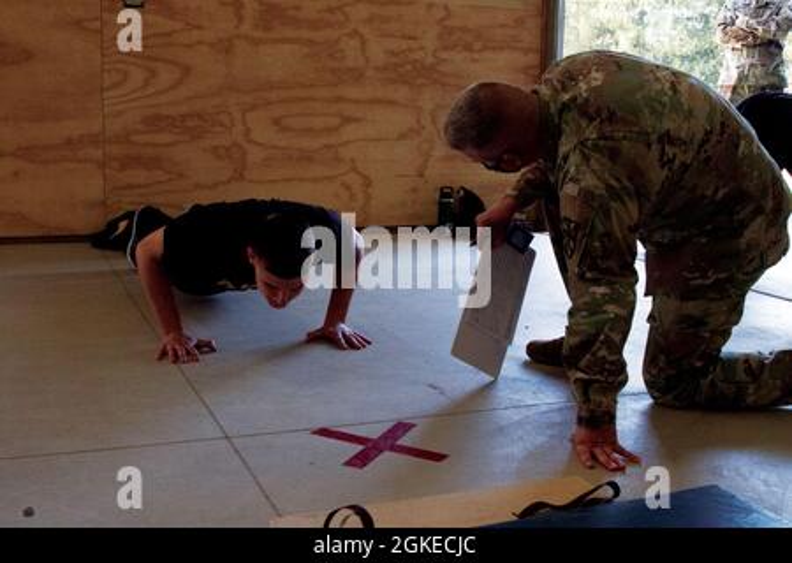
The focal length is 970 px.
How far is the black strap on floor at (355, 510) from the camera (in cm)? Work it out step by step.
Edge pixels: (323, 521), (373, 520)
Real span: about 8.0 cm
Span in the image = sqrt((373 - 323)^2 + (521 - 520)^2) = 50 px
Depth = focal length * real span / span in the image = 970 * 8.0 / 50 = 155.2 cm
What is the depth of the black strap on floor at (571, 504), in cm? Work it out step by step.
Edge pixels: (515, 518), (620, 488)
Real span: about 18.2 cm
Span in the image = sqrt((620 - 515)^2 + (518 - 488)^2) = 109 px
Depth = focal length * real span / span in the image = 970 * 18.2 / 109 = 162.0 cm
